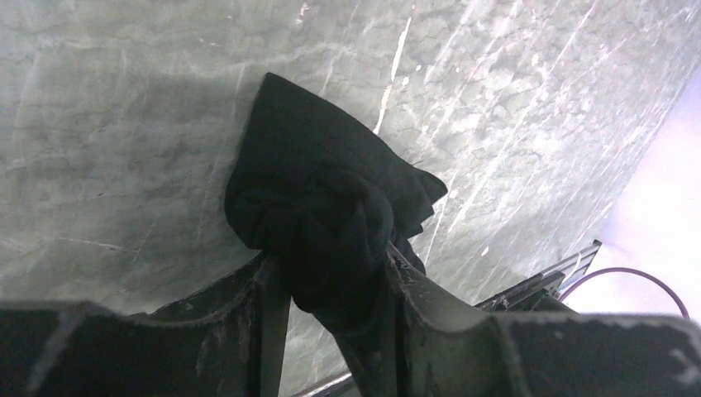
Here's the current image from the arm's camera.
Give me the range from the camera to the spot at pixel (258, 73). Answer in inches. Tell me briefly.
Measured from the camera, the spot at pixel (258, 73) is 4.5in away.
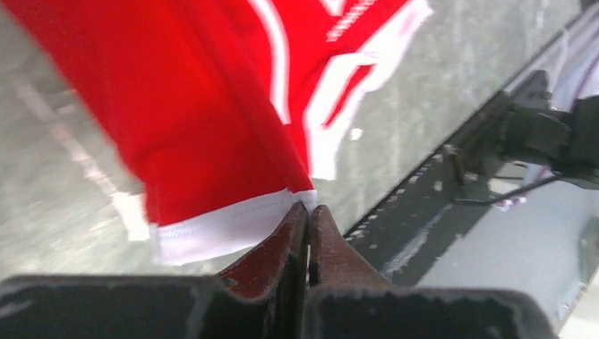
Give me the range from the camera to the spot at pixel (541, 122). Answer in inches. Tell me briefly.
Measured from the camera, the spot at pixel (541, 122) is 15.6in away.
